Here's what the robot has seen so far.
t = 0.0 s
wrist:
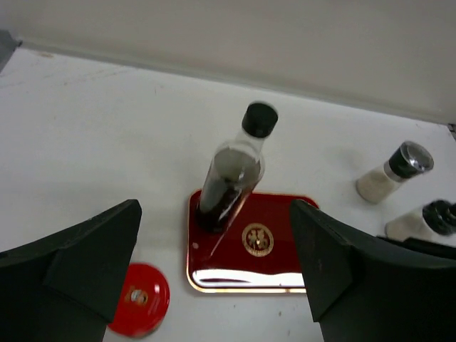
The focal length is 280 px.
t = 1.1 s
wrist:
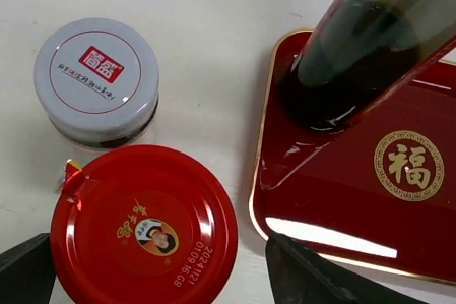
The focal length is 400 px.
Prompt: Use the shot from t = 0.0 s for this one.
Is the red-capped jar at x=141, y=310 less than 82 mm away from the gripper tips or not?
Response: Nope.

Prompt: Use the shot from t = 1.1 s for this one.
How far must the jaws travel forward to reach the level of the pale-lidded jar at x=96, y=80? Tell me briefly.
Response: 80 mm along the approach axis.

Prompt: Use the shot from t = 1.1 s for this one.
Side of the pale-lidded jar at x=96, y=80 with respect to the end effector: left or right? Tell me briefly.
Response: It's left for the pale-lidded jar at x=96, y=80.

